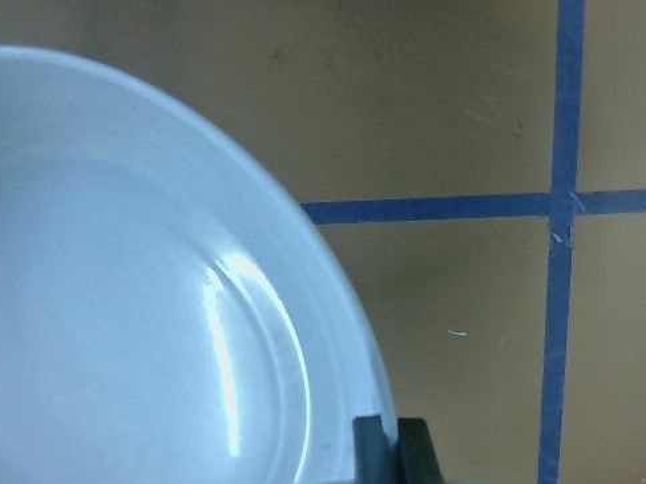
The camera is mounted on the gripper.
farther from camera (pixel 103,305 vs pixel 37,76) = Pixel 103,305
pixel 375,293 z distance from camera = 0.276 metres
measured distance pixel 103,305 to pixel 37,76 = 0.072 metres
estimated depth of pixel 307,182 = 0.262 metres
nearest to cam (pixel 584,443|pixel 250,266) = Pixel 250,266
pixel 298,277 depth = 0.178 metres
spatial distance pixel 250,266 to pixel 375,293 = 0.100 metres
